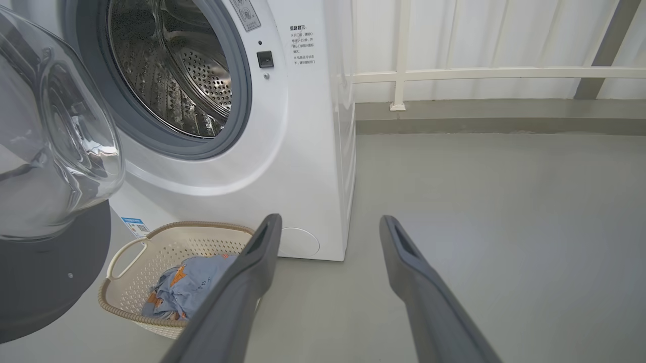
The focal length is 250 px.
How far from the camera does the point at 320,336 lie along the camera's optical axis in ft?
1.498

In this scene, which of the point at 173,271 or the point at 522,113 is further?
the point at 522,113

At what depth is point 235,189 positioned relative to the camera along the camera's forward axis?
0.483 m

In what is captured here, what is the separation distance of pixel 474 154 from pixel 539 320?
2.055 ft

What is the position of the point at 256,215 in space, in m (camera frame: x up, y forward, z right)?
(-0.072, 0.513, -0.133)

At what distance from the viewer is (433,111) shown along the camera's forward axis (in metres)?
1.115

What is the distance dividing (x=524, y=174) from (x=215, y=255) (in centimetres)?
93.7

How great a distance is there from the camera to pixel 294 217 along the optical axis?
19.55 inches

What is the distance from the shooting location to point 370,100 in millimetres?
1185

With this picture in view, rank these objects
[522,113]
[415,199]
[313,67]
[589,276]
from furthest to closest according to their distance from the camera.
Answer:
[522,113] > [415,199] > [589,276] > [313,67]

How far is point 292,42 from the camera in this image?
310mm

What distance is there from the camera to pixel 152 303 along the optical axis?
495 mm

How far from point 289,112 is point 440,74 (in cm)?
89.9

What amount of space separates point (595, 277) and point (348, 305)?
51.1 centimetres

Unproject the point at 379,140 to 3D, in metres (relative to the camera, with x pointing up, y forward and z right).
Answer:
(0.175, 1.097, 0.253)

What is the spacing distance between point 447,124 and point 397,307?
33.46 inches

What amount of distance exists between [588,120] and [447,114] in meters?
0.523

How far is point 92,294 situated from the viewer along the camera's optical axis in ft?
1.915

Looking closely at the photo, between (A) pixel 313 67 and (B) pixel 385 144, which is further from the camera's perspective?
(B) pixel 385 144

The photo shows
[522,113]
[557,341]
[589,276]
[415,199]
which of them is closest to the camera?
[557,341]

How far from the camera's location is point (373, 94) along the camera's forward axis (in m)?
1.163

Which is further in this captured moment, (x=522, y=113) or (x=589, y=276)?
(x=522, y=113)

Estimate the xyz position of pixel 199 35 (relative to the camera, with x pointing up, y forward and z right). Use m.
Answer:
(0.362, 0.610, -0.304)
